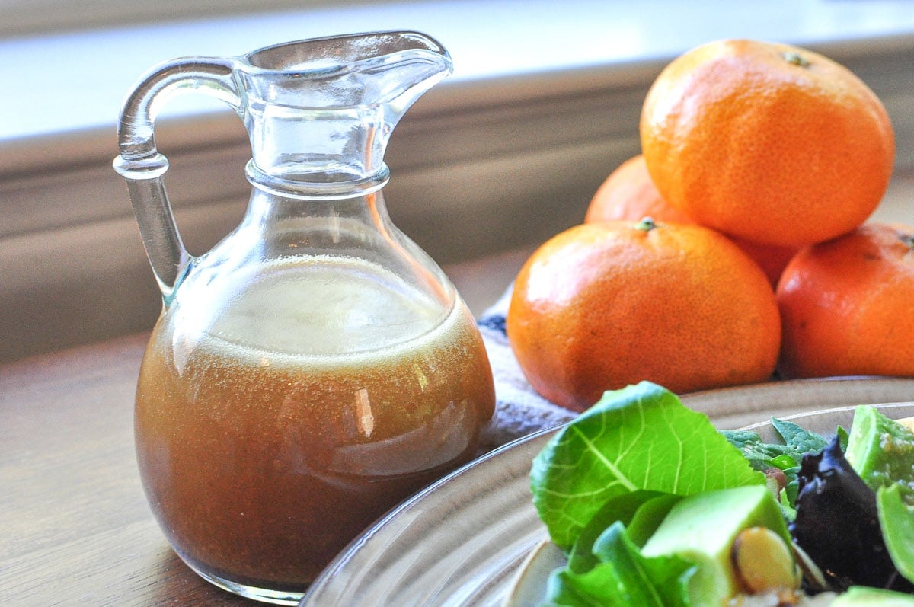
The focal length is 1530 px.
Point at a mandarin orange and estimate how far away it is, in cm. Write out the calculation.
Location: (640, 311)
Opposite edges: (508, 314), (777, 311)
Apparent size = sqrt((777 - 508)**2 + (314 - 311)**2) = 269 px
Real size ~ 7.4 cm
Distance from the camera = focal length * real size / apparent size = 1530 * 7.4 / 269 = 42.1 cm
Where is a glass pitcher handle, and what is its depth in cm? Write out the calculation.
Location: (156, 164)
Opposite edges: (165, 302), (177, 59)
Apparent size = sqrt((177 - 165)**2 + (302 - 59)**2) = 243 px
Real size ~ 5.6 cm
Distance from the camera = focal length * real size / apparent size = 1530 * 5.6 / 243 = 35.3 cm
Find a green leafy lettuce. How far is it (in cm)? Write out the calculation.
Location: (631, 458)
Opposite edges: (532, 484), (722, 436)
Apparent size = sqrt((722 - 532)**2 + (484 - 436)**2) = 196 px
Real size ~ 4.0 cm
Distance from the camera = focal length * real size / apparent size = 1530 * 4.0 / 196 = 31.2 cm
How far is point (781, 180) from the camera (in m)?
0.433
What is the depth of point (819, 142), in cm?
43.1
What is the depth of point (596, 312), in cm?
41.6
